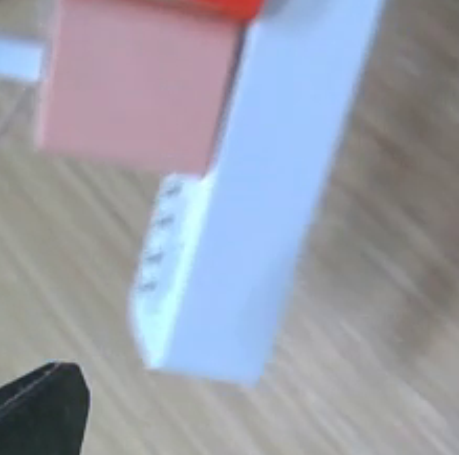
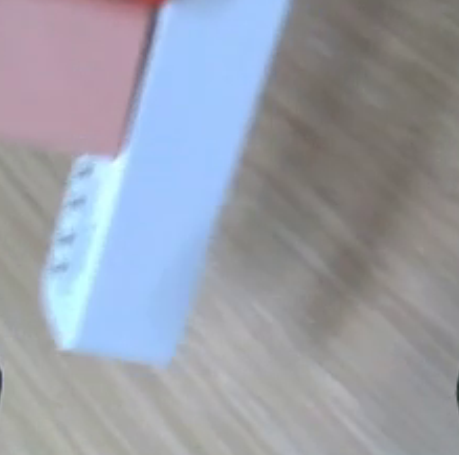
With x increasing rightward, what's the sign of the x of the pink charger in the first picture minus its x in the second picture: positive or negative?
positive
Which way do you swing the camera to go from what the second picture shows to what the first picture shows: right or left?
left
